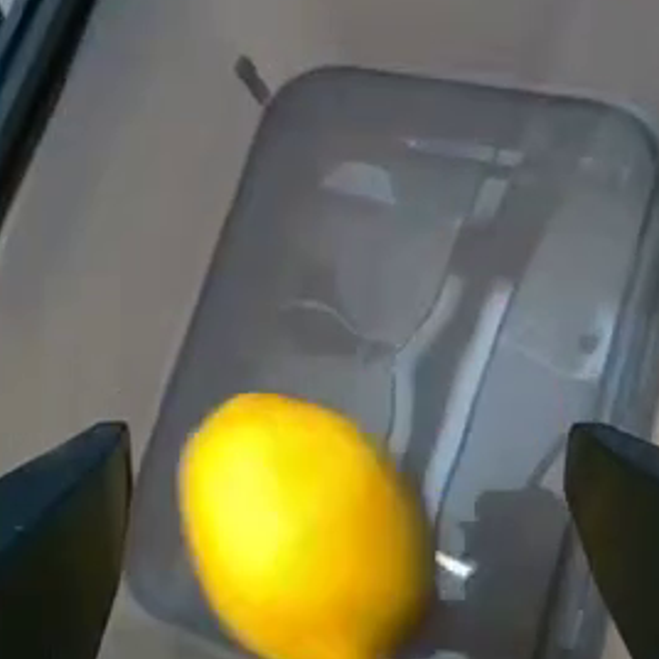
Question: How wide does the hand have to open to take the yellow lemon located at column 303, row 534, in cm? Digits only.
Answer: 5.9

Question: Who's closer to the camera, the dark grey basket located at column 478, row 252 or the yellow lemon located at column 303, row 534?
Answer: yellow lemon

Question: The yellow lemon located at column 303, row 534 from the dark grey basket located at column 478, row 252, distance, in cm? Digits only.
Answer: 9.9

